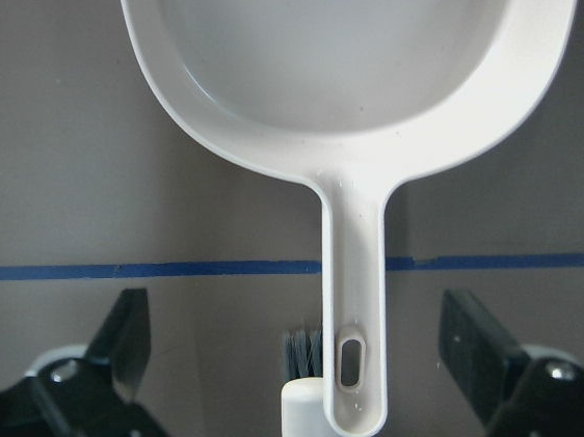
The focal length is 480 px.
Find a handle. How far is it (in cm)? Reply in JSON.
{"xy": [353, 200], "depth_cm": 23.8}
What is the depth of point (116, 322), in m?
0.116
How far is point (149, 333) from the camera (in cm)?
13.8
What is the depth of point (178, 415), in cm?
33.0
